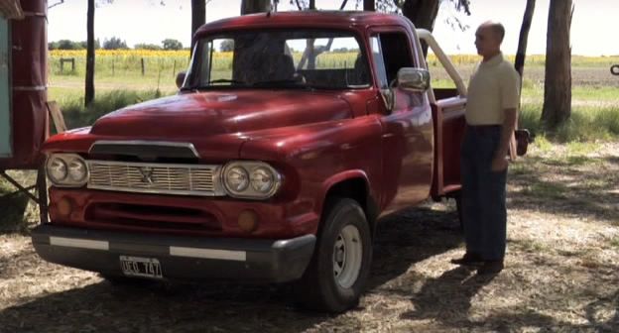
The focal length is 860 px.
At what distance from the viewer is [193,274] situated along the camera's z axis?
5.01 m

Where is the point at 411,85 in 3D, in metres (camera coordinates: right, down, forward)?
(0.72, -0.57, 6.13)

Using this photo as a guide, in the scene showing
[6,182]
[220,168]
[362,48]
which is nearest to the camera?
[220,168]

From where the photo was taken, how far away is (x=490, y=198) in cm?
663

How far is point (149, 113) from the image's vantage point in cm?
544

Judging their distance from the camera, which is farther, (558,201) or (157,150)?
(558,201)

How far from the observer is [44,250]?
5395 mm

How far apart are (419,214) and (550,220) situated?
4.50ft

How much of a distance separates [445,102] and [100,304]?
3291 millimetres

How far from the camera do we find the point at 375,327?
5.45 meters

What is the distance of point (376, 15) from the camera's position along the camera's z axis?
22.2 ft

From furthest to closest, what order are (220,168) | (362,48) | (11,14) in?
(11,14), (362,48), (220,168)

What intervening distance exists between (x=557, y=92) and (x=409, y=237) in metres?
11.1

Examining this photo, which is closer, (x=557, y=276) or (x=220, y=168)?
(x=220, y=168)

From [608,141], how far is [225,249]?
1344 centimetres

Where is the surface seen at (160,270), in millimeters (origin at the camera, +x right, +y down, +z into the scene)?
(-878, 610, 5086)

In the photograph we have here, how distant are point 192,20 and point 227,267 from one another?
1294cm

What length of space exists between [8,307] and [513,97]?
12.8 ft

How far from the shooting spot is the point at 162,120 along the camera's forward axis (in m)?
5.27

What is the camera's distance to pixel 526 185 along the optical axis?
1148 cm

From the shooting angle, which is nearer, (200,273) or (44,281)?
(200,273)

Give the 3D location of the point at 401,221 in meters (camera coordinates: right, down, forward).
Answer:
(0.95, 0.57, 8.99)

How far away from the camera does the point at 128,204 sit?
528 centimetres
